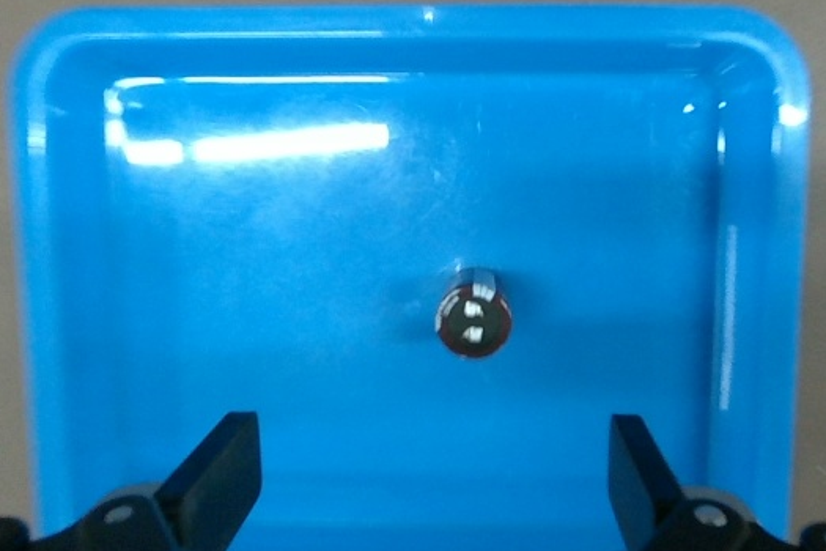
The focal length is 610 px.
### How far away is the blue tray at [263, 188] from the hand's fingertips? In cm, please.
16.7 cm

